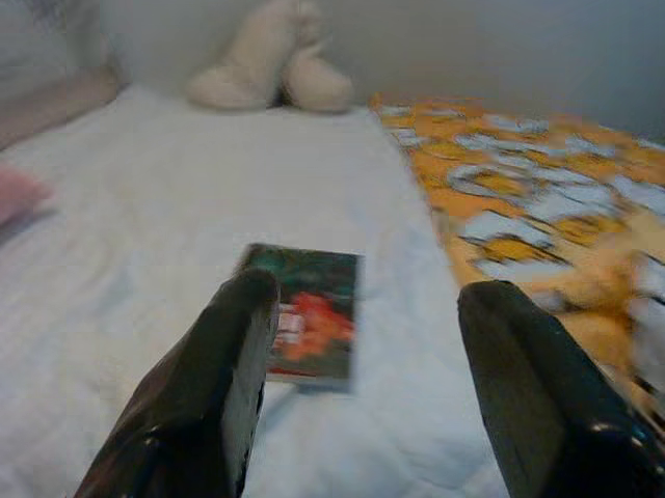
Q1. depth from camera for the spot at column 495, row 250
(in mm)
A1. ~582 mm

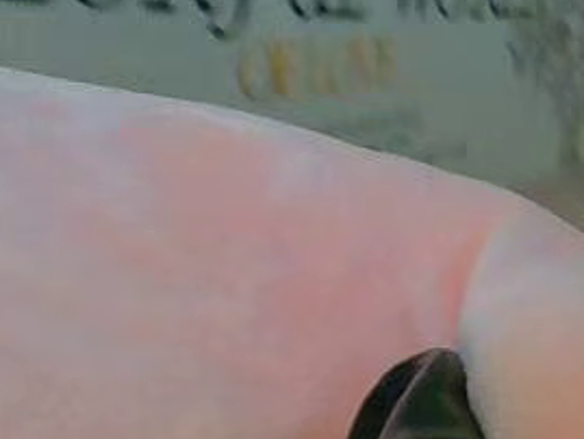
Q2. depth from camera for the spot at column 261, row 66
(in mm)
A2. ~659 mm

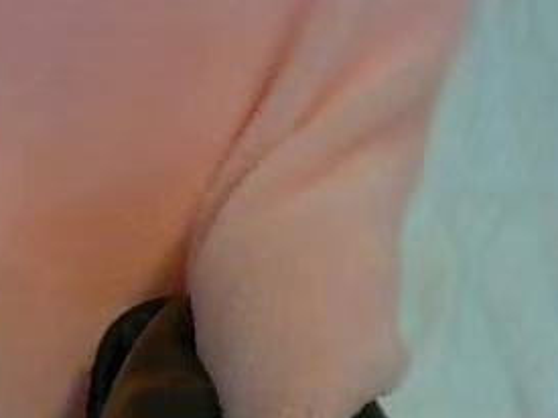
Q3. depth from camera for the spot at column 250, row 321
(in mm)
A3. ~76 mm

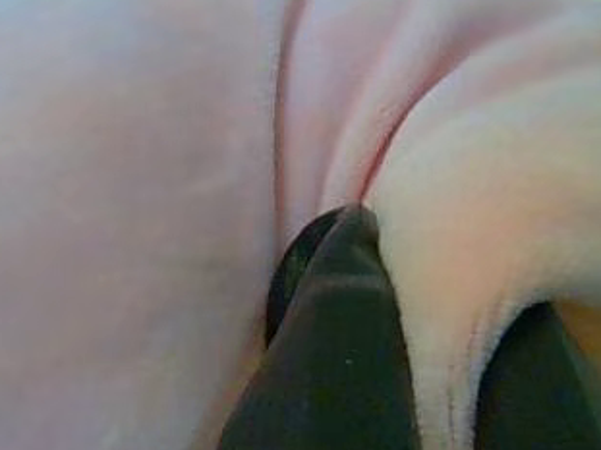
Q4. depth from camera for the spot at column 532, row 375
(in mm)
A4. ~63 mm

